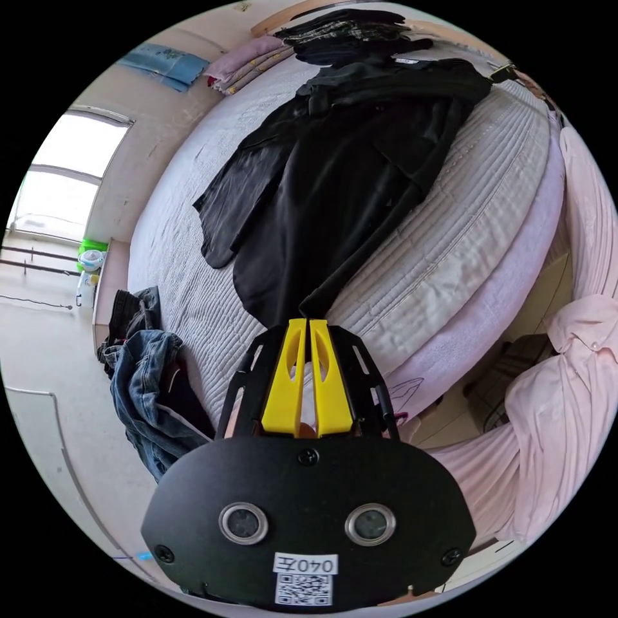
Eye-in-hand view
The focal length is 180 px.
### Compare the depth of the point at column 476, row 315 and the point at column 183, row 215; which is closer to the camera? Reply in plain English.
The point at column 476, row 315.

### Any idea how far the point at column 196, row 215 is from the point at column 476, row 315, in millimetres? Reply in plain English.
They're about 619mm apart.

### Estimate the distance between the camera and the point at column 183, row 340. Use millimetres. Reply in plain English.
363mm.

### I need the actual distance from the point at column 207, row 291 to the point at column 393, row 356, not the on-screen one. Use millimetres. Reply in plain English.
Somewhere around 325mm.

